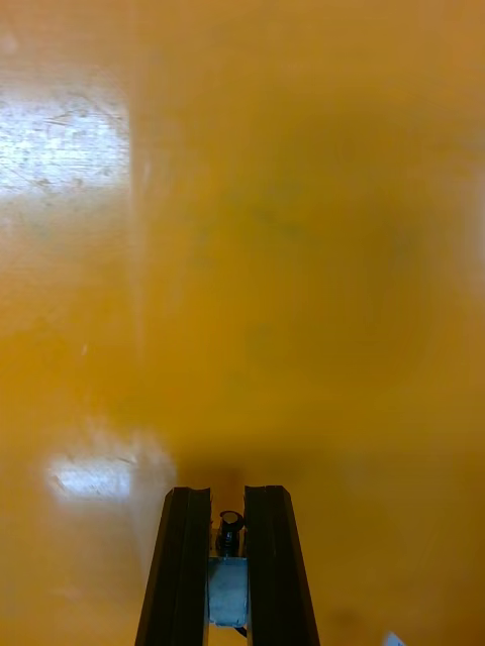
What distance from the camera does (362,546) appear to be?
0.389ft

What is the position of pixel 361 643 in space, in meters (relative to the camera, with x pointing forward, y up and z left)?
(0.130, -0.110, -0.043)

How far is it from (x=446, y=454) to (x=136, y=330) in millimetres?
92

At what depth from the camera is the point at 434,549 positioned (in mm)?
121

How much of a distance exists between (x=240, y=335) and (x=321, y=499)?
5.5cm

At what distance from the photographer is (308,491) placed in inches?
4.41

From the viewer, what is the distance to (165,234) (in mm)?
91

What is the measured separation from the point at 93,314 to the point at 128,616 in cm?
9.7

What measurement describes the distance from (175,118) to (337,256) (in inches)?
1.88

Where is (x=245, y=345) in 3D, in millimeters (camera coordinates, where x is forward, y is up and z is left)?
(99, -8, -3)

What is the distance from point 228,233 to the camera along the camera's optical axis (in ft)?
0.300

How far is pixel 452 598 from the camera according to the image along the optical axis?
4.98 inches

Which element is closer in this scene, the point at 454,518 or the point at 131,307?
the point at 131,307

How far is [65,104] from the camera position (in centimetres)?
8.2

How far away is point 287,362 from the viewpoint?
101mm

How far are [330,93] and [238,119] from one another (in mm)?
21

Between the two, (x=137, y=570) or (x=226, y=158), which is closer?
(x=226, y=158)

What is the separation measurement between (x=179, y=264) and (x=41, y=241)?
0.031 metres

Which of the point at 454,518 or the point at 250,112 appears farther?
the point at 454,518

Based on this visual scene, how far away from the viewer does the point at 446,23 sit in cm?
8.2

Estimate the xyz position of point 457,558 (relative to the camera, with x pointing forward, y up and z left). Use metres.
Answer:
(0.122, -0.076, -0.070)
